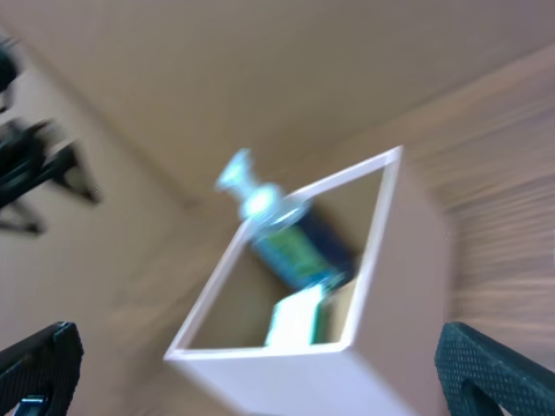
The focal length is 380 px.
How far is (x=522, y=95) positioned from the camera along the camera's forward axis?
0.448 m

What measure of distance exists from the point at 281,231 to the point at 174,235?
2.340 feet

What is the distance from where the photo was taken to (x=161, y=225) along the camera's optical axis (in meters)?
1.091

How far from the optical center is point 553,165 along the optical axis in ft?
1.116

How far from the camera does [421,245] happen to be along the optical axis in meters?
0.288

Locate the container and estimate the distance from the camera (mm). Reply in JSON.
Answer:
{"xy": [397, 312], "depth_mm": 236}

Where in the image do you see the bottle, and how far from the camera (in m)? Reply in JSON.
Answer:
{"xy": [281, 232], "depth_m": 0.370}

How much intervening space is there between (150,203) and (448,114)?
0.829m

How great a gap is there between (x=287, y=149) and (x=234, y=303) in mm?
478

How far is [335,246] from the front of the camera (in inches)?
15.19

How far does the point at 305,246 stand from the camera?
0.374 m

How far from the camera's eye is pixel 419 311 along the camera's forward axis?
25.7cm

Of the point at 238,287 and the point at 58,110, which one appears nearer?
the point at 238,287

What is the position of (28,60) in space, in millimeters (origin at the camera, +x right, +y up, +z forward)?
(-644, 381, 922)

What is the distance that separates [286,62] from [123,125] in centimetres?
53.7

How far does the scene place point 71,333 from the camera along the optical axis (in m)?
0.091

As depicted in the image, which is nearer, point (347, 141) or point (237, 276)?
point (237, 276)

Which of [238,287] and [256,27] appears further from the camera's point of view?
[256,27]

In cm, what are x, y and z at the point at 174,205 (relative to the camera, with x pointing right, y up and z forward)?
(-31.8, 0.9, 113.5)
